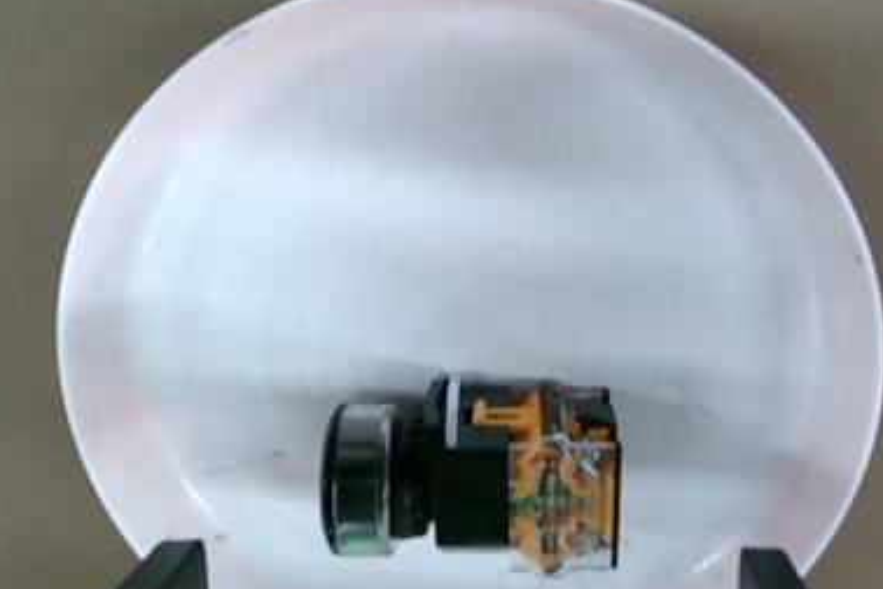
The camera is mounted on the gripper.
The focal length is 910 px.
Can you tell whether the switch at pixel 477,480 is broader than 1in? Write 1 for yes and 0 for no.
1

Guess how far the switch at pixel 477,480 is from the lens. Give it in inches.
About 7.8in

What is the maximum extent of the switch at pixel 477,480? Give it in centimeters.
About 6.6cm

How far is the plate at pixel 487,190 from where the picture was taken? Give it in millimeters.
About 206mm

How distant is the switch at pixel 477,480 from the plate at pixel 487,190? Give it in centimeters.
About 6.4cm

